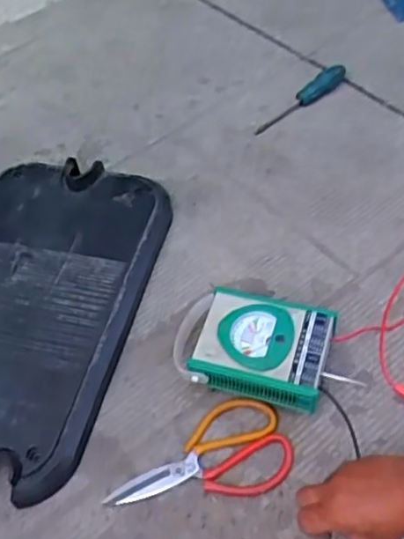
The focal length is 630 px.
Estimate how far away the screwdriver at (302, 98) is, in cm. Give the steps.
Edges: (257, 135), (334, 65)
True span across the line of sight ≈ 17.2 cm
Span in pixels = √((334 − 257)² + (135 − 65)²) = 104 px
Distance = focal length × true span / span in pixels = 630 × 17.2 / 104 = 104.2 cm
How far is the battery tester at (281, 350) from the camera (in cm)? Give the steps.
Edges: (174, 344), (365, 384)
True span across the line of sight ≈ 22.6 cm
Span in pixels = √((365 − 174)² + (384 − 344)²) = 195 px
Distance = focal length × true span / span in pixels = 630 × 22.6 / 195 = 73.0 cm
